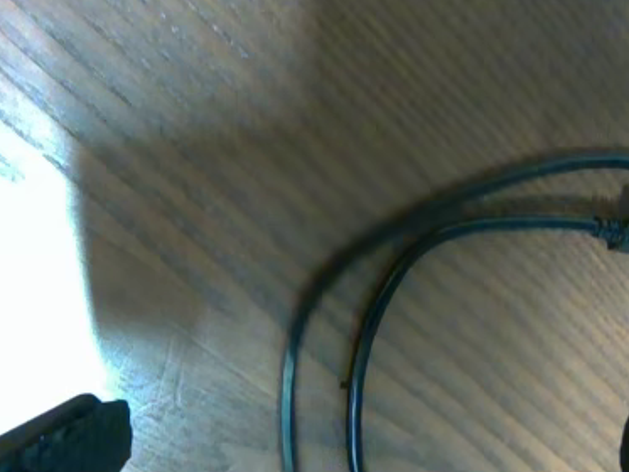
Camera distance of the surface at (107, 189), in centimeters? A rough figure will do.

13 cm

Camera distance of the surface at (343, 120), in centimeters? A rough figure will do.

14 cm

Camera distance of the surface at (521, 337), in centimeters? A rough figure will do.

16 cm

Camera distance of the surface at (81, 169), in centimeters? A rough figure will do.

13 cm

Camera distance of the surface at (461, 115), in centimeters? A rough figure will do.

14 cm

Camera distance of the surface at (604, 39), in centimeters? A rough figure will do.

15 cm

